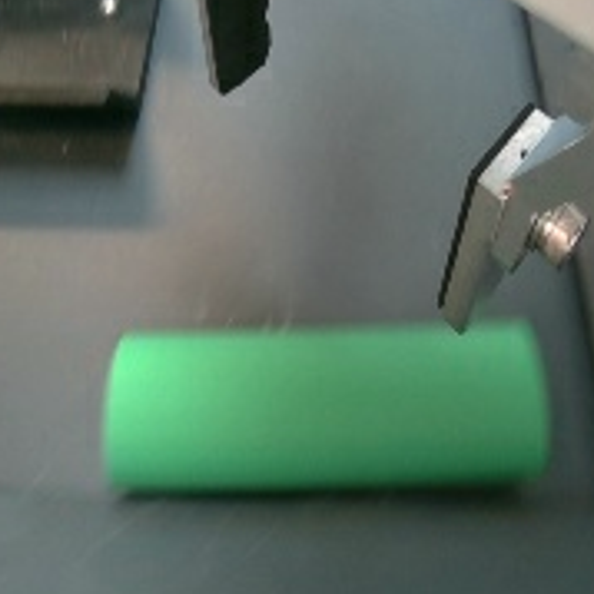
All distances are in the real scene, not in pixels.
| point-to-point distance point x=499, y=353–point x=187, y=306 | 127 mm |
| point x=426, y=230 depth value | 236 mm |
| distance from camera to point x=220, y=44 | 155 mm |
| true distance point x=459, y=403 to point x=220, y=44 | 118 mm |
